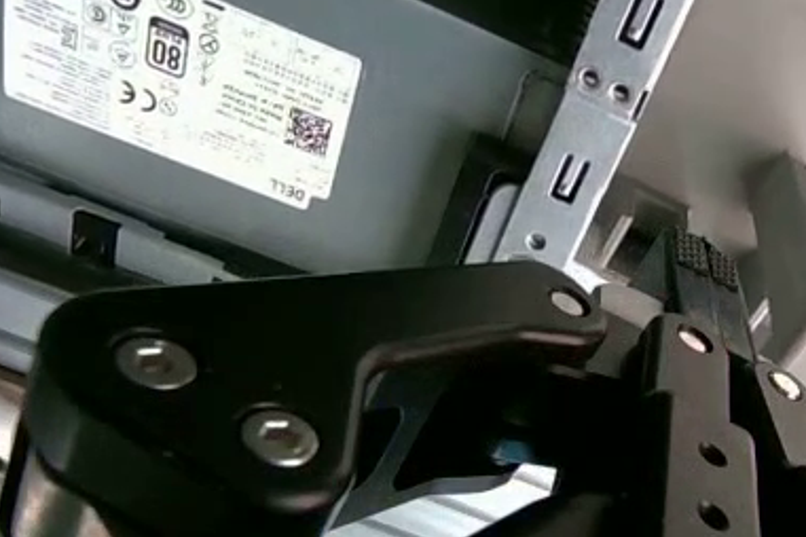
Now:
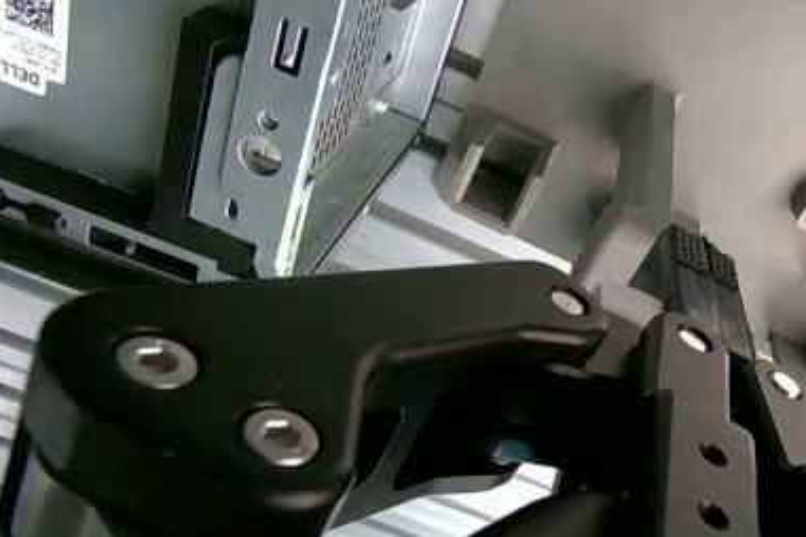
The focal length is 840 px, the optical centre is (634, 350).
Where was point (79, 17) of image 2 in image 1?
[351, 142]
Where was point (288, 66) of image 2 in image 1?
[564, 195]
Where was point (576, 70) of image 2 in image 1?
[714, 140]
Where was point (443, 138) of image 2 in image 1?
hidden
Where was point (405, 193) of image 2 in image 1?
hidden
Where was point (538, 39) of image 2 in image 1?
[679, 111]
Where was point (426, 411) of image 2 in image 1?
on the gripper
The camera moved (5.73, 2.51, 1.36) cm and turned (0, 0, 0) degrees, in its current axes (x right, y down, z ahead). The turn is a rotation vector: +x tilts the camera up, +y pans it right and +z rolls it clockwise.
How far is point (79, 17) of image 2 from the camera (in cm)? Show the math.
Match in image 1: (351, 142)
Lens distortion: too large to triangulate
Estimated depth: about 18.6 cm
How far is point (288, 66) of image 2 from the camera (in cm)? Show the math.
Match in image 1: (564, 195)
Lens distortion: small
Corrected for the turn = (564, 195) rotated by (0, 0, 0) degrees = (564, 195)
Disparity in x = 564 - 288 = 276 px
Pixels from centre = 564 - 634 = -70 px
Depth = (focal length * move right - pixels from centre * move ahead) / disparity = (840 * 5.73 - (-70) * 1.36) / 276 = (4813.2 - (-95.2)) / 276 = 4908.4 / 276 = 17.8 cm
